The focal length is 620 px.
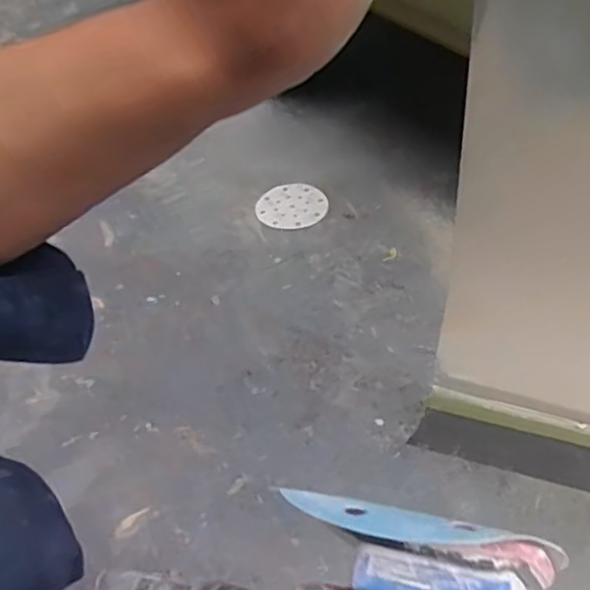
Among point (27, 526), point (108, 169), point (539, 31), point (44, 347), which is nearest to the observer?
point (539, 31)

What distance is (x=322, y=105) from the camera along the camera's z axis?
1.45 meters

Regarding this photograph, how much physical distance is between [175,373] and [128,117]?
0.82 metres

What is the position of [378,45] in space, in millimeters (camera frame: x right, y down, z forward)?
(170, -501, 1245)

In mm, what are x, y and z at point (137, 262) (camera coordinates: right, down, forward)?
(-288, -60, 1191)

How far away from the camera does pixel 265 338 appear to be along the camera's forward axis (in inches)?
40.83

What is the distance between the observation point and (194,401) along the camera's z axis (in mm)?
963

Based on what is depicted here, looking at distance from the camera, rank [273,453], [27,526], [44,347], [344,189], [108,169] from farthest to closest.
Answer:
1. [344,189]
2. [273,453]
3. [27,526]
4. [44,347]
5. [108,169]

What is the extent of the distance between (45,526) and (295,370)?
1.801 ft

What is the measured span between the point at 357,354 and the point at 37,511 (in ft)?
1.95

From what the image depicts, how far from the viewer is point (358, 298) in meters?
1.08

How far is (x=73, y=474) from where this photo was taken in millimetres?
918

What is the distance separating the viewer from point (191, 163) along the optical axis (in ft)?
4.51

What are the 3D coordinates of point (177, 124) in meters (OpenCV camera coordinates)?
(-0.040, -0.059, 0.222)

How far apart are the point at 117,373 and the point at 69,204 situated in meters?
0.79

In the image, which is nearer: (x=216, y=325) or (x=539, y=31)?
(x=539, y=31)

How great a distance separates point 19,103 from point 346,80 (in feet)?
3.95

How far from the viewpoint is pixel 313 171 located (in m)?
1.32

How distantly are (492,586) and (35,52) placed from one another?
0.27 meters

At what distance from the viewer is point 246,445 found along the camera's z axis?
89.9cm

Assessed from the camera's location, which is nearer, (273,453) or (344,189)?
(273,453)

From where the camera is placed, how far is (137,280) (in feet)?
3.81

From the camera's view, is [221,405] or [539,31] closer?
[539,31]
